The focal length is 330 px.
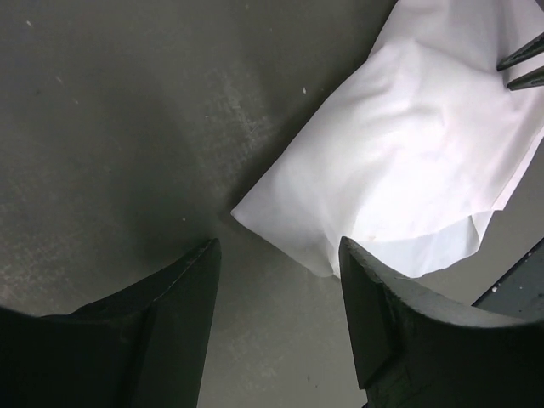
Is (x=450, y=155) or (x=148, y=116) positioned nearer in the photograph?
(x=148, y=116)

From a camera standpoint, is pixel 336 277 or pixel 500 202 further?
pixel 500 202

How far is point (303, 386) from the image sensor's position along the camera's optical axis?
18.8 centimetres

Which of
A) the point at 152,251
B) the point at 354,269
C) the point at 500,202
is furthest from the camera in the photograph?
the point at 500,202

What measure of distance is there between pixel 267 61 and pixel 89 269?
0.380 ft

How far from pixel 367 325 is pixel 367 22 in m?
0.147

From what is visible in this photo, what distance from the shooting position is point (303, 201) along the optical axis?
0.166 metres

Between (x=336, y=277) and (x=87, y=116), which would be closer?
(x=87, y=116)

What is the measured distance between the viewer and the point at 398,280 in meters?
0.095

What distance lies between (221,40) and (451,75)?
140 millimetres

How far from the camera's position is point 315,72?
160mm

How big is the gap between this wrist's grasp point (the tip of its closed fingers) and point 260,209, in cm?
1.9

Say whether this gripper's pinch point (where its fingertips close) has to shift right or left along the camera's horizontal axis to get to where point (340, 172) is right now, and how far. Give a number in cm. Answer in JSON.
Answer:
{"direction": "right", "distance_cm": 3.2}

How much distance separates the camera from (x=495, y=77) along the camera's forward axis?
21.3 centimetres

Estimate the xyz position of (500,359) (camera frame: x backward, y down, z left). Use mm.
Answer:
(-45, 21, -31)

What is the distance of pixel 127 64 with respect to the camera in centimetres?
12.6

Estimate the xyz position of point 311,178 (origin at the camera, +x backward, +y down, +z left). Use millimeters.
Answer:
(-167, -13, -18)

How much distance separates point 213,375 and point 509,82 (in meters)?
0.255

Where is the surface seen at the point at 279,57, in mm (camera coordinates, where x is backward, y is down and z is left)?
(-151, -67, -1)

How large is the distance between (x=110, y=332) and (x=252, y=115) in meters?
0.115

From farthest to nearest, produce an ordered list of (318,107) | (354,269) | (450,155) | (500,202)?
(500,202) → (450,155) → (318,107) → (354,269)

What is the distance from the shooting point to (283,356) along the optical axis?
0.179m

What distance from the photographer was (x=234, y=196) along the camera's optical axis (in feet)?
0.502

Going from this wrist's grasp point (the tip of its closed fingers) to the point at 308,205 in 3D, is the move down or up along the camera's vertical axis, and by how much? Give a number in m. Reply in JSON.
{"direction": "up", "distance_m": 0.019}

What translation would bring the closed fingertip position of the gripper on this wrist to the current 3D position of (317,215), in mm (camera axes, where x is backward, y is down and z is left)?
(-21, -14, -20)

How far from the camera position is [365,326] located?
10.2 cm

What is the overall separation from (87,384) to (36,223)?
0.301 ft
